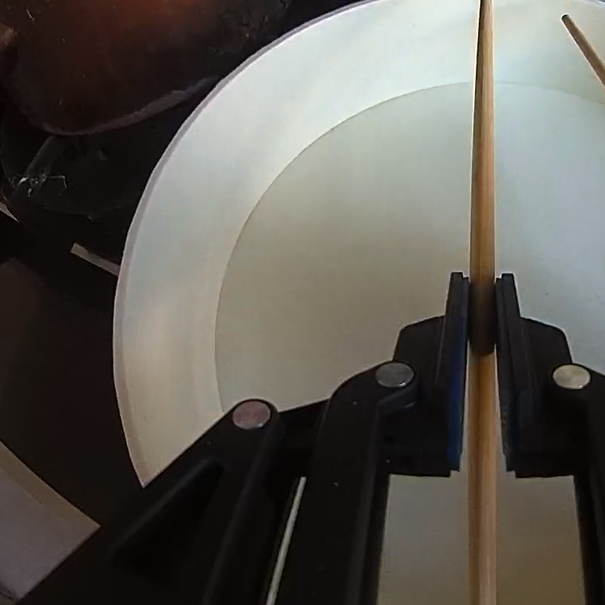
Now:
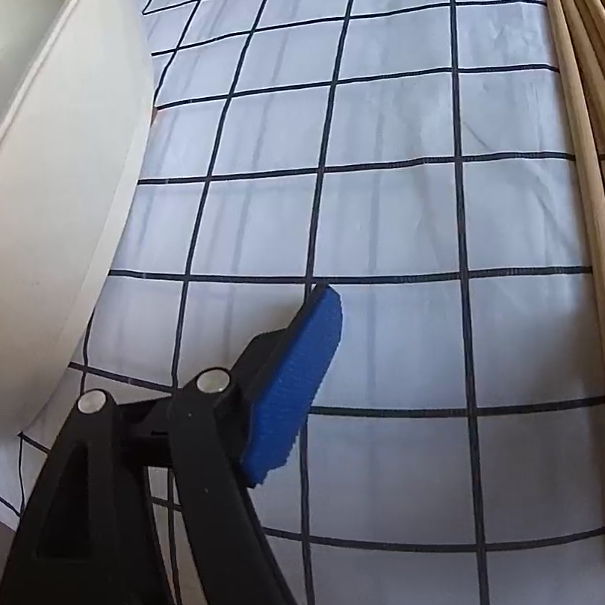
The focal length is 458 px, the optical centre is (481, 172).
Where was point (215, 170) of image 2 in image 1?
out of view
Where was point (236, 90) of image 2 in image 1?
out of view
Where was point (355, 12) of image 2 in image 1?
out of view
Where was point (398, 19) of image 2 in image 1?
out of view
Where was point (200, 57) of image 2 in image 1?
out of view
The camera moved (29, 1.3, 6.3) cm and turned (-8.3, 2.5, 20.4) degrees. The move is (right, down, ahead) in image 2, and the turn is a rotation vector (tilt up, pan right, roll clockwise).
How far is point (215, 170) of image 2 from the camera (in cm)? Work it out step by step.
Match in image 1: out of view, so can't triangulate
Estimated depth ≈ 15.0 cm
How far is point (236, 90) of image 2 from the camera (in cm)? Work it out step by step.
Match in image 1: out of view, so can't triangulate
Estimated depth ≈ 17.0 cm
